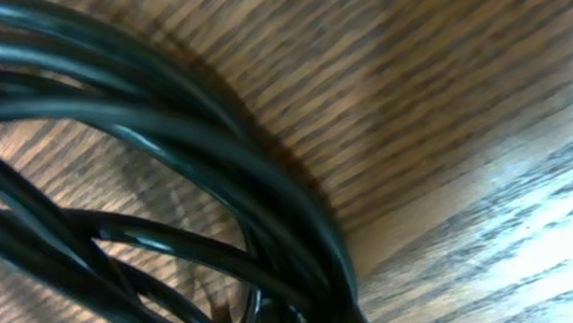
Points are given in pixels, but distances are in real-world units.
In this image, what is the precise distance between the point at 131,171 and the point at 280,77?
0.038 meters

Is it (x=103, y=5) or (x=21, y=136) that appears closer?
(x=103, y=5)

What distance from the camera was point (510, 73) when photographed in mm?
66

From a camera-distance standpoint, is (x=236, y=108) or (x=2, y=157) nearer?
(x=236, y=108)

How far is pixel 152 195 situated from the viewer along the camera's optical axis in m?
0.098

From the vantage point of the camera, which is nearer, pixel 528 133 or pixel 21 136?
pixel 528 133

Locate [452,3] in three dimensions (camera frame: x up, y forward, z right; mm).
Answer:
(22, 63, 23)

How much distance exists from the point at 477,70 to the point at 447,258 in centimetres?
3.8

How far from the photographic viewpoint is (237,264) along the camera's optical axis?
0.090 meters

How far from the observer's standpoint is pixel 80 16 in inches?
3.03

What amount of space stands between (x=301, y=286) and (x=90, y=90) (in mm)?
51

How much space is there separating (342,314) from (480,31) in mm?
51

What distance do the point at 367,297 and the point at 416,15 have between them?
0.059 m

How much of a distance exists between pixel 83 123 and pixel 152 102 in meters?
0.015

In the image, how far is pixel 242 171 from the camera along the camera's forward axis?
0.082 m

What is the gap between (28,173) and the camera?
0.343 feet

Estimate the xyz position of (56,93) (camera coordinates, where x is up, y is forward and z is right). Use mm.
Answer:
(12, 84, -39)

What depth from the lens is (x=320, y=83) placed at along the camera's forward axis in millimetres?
75

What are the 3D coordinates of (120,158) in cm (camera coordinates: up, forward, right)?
(0.1, 9.5, -3.2)

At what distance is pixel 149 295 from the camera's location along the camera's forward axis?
10.3cm

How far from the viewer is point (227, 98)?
0.265ft
